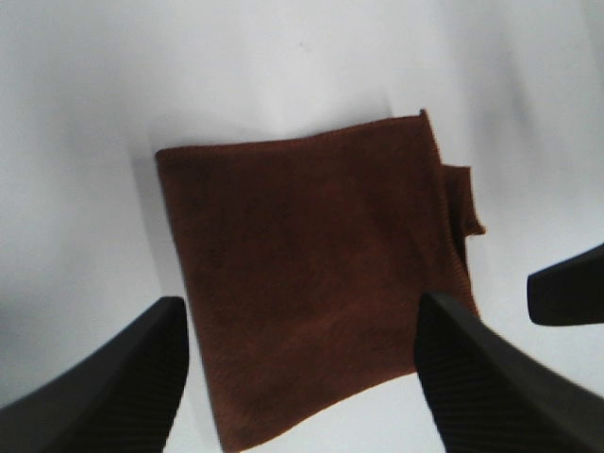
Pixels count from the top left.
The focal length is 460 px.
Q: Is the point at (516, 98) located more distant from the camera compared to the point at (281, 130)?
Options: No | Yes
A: Yes
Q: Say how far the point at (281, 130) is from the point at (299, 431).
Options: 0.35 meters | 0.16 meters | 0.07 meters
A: 0.16 meters
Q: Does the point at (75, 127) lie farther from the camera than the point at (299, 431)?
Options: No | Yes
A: No
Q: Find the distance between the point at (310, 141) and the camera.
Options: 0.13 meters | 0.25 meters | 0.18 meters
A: 0.25 meters
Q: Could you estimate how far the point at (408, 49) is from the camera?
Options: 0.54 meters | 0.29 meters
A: 0.29 meters
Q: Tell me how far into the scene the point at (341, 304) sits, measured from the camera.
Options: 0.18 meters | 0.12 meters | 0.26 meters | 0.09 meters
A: 0.26 meters
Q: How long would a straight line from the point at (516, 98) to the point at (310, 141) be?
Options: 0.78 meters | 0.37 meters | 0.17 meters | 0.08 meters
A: 0.17 meters
